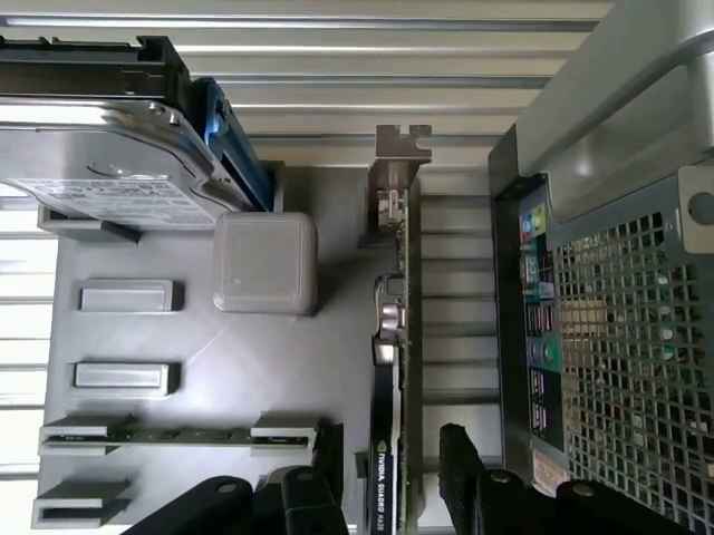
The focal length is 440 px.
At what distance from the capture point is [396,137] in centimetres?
14.8

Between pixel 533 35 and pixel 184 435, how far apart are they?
331 mm

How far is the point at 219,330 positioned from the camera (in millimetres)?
258

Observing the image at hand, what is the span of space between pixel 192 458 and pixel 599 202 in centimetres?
24.5

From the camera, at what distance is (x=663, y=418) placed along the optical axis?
0.461 ft

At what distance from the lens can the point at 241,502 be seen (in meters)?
0.088

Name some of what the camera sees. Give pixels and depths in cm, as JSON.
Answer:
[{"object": "grey fixture tray", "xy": [324, 369], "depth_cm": 25.8}, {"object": "grey block", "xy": [263, 261], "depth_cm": 12.2}, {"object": "gpu", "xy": [396, 334], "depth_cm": 18.6}, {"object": "grey hard drive", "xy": [102, 145], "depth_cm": 13.5}, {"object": "RAM stick", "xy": [167, 435], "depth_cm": 24.0}]

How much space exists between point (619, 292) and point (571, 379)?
0.054 metres

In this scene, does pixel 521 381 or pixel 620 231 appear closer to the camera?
pixel 620 231

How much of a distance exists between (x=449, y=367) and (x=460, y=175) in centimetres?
12.0

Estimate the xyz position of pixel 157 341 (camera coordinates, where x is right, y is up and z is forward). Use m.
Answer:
(-0.116, -0.040, 0.256)

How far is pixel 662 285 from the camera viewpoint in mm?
140

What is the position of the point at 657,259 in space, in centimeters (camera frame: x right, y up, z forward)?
(9.8, 0.4, 14.1)

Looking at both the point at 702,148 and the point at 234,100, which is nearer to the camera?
the point at 702,148

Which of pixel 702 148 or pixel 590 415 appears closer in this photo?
pixel 702 148

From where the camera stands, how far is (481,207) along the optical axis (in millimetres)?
276

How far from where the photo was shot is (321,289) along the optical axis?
0.263 meters

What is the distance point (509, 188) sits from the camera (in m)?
0.240
